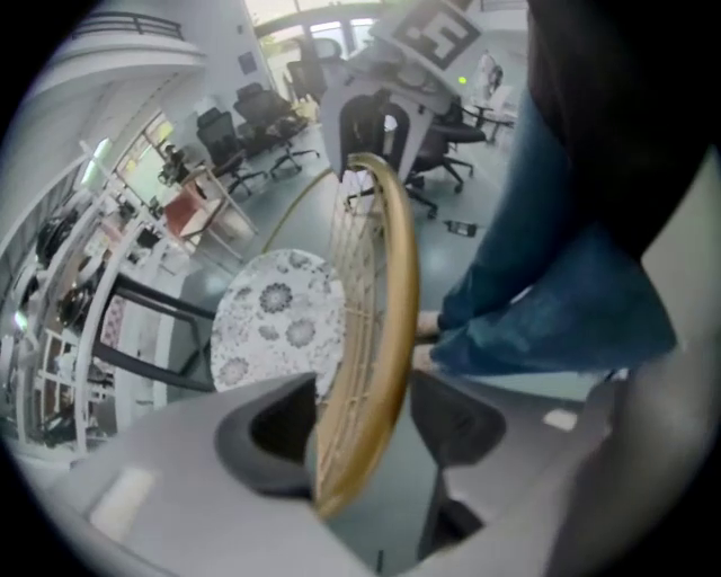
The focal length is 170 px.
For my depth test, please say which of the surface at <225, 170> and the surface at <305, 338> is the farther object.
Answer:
The surface at <225, 170>
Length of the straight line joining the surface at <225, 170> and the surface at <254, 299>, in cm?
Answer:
Around 201.3 cm
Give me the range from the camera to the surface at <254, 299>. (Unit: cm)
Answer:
Around 41.8 cm
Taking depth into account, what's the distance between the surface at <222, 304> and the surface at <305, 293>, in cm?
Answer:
Around 28.5 cm
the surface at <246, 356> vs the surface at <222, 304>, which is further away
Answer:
The surface at <222, 304>
